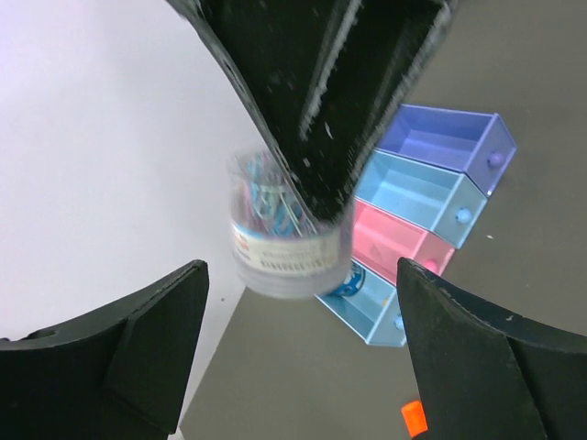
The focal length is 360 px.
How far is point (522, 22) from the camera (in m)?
0.494
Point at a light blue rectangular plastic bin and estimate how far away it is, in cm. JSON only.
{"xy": [413, 199], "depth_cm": 52.1}
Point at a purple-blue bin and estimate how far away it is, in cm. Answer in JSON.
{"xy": [441, 146], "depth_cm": 51.8}
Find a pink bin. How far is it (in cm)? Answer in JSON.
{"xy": [386, 237], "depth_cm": 53.1}
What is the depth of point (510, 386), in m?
0.066
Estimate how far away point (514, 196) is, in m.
0.426
